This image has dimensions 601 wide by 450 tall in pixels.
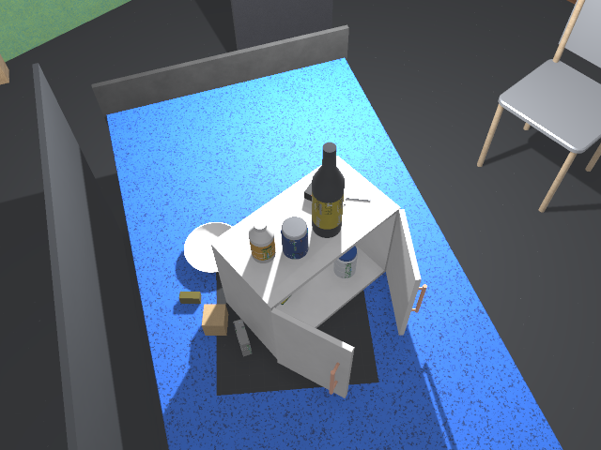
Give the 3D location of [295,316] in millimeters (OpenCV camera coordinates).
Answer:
(-15, 268, 1708)

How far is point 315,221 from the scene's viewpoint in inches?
56.81

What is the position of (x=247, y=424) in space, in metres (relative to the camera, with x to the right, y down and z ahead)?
(-0.141, 0.531, 1.550)

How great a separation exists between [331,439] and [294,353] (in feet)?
0.80

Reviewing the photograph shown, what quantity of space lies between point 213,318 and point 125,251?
4.187ft

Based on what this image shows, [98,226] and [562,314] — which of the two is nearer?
[98,226]

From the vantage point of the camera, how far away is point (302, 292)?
68.98 inches

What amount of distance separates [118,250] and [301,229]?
1.46 meters

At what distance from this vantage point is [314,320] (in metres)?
1.70

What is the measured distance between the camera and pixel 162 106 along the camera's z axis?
2.22 meters

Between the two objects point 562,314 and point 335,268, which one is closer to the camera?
point 335,268

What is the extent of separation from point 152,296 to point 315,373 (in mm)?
566

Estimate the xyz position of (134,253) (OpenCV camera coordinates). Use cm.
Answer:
(-53.0, 9.2, 185.5)

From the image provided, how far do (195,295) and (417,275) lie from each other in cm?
67.6

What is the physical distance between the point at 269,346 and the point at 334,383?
0.739 feet

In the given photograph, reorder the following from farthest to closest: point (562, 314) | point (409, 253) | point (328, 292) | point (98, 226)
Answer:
point (562, 314), point (98, 226), point (328, 292), point (409, 253)

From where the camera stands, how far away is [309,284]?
1.77m

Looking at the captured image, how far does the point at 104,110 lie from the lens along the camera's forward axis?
2.18 m

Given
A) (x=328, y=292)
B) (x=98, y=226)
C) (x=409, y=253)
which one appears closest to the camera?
(x=409, y=253)

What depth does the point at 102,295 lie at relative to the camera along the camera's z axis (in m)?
1.96

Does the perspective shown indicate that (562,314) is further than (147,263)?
Yes

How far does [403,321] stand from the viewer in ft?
5.26

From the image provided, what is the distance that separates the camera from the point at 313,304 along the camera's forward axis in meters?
1.73
